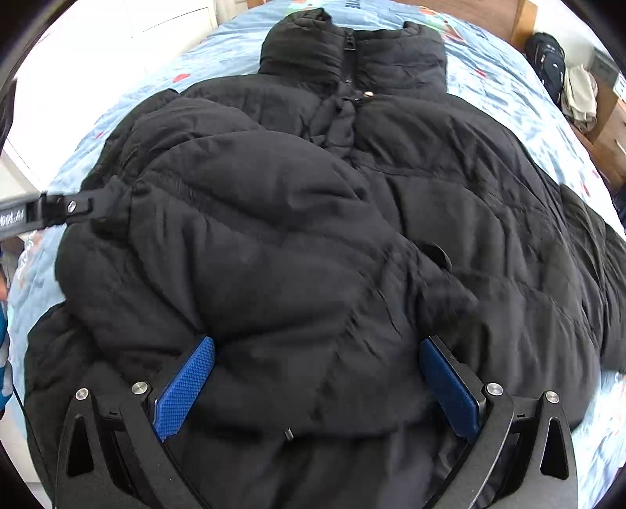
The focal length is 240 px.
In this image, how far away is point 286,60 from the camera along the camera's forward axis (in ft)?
0.680

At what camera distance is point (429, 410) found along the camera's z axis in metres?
0.083

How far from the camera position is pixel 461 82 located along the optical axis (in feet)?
1.003

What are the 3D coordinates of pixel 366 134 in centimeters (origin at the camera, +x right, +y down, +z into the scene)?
(4.2, -11.4, 18.2)

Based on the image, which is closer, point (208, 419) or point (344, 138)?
point (208, 419)

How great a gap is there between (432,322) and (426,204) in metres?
0.082

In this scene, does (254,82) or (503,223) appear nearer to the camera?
(503,223)

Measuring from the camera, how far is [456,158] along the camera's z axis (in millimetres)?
159

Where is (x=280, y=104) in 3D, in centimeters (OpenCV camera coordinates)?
(-3.5, -15.5, 19.0)

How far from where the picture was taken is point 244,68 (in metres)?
0.326

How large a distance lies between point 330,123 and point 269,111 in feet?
0.193

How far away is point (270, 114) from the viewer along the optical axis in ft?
0.617

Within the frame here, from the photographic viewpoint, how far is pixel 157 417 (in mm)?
48

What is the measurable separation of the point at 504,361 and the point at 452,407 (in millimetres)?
40

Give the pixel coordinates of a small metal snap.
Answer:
(367, 93)

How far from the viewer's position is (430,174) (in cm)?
16.0

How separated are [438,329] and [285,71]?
11.88 inches

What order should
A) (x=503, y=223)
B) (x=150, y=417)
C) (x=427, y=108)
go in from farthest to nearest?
(x=427, y=108) → (x=503, y=223) → (x=150, y=417)
